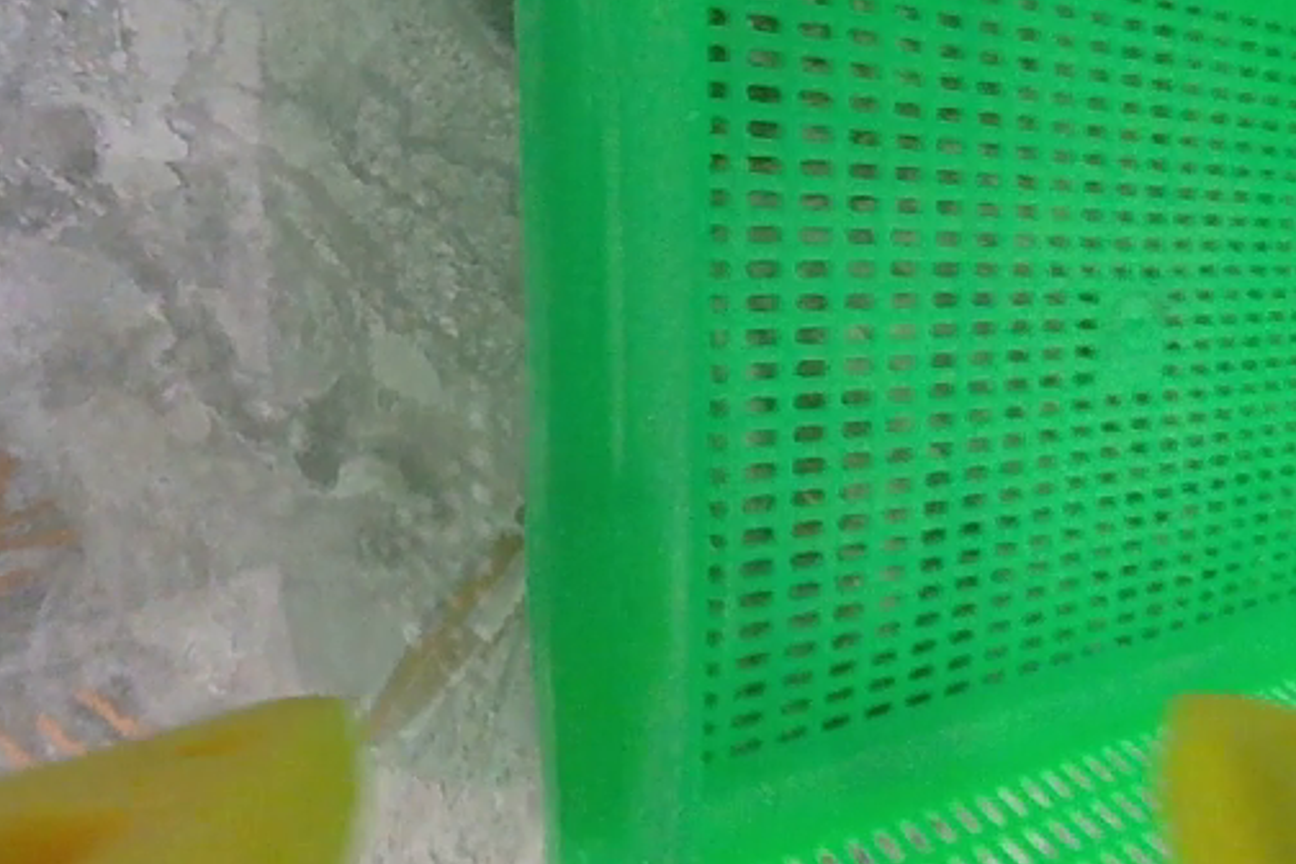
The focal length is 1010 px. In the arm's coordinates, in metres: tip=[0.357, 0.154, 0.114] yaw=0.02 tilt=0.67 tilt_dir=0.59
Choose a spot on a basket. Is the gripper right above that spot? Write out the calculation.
Basket: at (1042, 140)
Spot straight below the gripper: (441, 522)
Gap right in the picture ≈ 0.138 m
Gap up in the picture ≈ 0.073 m
Picture right, in the arm's axes = (cos(yaw), sin(yaw)) = (cos(0.02), sin(0.02)) = (1.000, 0.020)
Picture up, in the arm's axes = (-sin(yaw), cos(yaw)) = (-0.020, 1.000)
Move = gap right · picture right + gap up · picture up = 0.138 · (1.000, 0.020) + 0.073 · (-0.020, 1.000) = (0.137, 0.076) m
New position = tip + move = (0.357, 0.154) + (0.137, 0.076) = (0.494, 0.230) m
Length of the move = √(0.137² + 0.076²) = 0.157 m
Lined up (within 0.02 m)? 0.157 ≥ 0.02, so no
